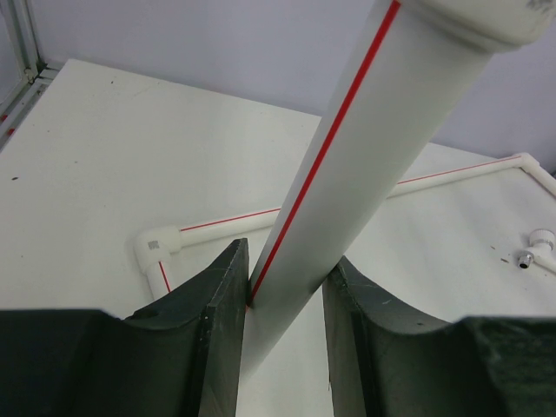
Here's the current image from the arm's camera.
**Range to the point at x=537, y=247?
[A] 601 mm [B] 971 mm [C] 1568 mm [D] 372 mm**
A

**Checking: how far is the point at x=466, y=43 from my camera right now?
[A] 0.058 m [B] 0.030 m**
A

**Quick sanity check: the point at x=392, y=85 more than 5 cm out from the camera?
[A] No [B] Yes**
B

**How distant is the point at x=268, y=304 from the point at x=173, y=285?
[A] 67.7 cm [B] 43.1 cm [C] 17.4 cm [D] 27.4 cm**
D

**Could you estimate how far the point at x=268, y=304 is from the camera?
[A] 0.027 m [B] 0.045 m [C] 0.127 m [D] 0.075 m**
C

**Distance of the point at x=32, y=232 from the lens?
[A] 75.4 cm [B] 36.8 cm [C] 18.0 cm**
B

